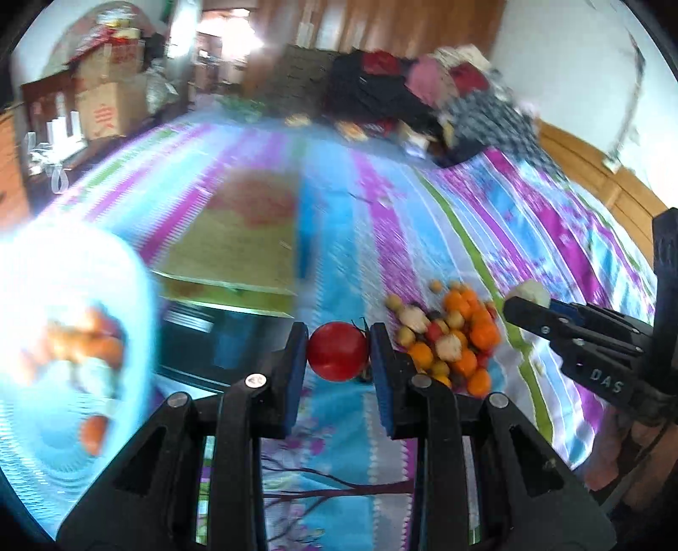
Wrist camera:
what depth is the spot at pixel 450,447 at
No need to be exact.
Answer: Approx. 5 centimeters.
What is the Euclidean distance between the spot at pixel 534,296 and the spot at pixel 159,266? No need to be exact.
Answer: Approx. 29 centimeters.
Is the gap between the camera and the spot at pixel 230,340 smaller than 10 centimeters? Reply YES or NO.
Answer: NO.
